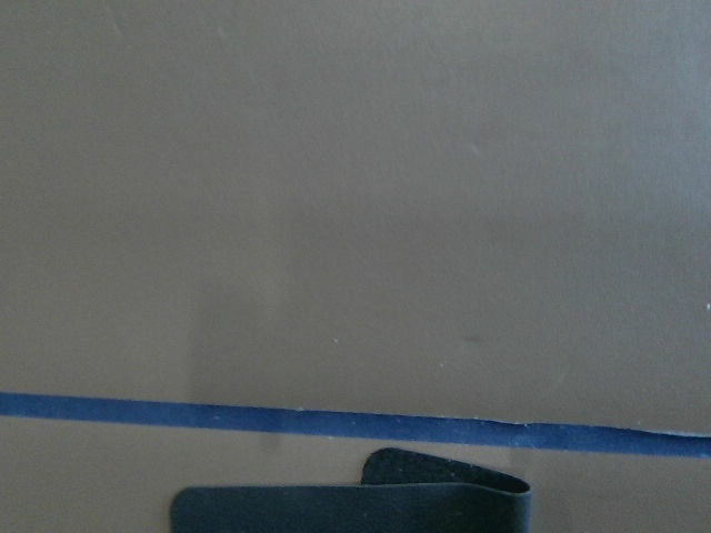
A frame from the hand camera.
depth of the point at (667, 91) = 18.3 centimeters
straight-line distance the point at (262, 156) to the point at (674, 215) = 15.4 centimeters
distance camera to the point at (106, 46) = 20.7 centimeters
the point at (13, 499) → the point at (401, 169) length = 21.2 centimeters
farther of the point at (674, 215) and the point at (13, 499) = the point at (13, 499)
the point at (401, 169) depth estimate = 19.5 centimeters
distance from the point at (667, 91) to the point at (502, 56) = 6.0 centimeters
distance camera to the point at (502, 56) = 18.9 centimeters
